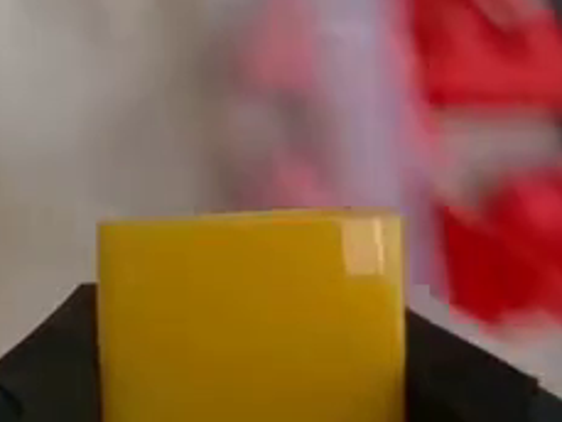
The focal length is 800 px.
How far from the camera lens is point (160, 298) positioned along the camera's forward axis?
77mm

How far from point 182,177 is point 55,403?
0.219 m

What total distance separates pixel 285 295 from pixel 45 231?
0.675 feet

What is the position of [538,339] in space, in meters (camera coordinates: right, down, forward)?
(0.102, 0.052, 0.343)

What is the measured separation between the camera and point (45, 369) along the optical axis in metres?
0.076

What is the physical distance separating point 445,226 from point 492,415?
248mm

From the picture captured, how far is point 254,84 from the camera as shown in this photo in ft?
0.963

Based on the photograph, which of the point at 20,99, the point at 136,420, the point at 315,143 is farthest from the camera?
the point at 315,143

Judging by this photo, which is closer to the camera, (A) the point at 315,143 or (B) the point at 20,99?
(B) the point at 20,99

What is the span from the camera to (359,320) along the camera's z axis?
81mm

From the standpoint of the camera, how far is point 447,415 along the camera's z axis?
76 millimetres

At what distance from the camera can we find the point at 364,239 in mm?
81

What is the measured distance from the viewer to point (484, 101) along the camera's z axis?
12.07 inches

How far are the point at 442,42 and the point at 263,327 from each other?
23.8 cm

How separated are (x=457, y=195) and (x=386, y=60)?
0.059 meters

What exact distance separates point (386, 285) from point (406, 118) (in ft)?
0.804

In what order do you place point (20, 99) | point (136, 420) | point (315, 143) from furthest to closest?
point (315, 143)
point (20, 99)
point (136, 420)

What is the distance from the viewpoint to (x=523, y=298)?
31.1cm

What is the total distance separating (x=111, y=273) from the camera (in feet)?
0.254

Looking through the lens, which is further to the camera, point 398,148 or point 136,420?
point 398,148

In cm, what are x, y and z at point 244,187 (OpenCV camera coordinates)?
(-1.5, -0.9, 29.5)

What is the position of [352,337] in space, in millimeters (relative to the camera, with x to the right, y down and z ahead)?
(7, 12, 81)

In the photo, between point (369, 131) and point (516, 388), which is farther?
point (369, 131)
